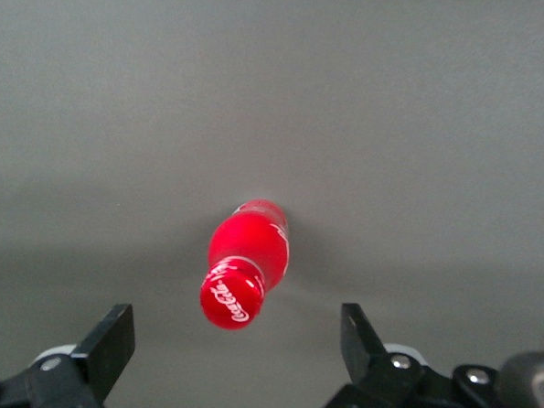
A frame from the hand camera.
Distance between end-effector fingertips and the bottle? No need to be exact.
My estimate: 40 mm.
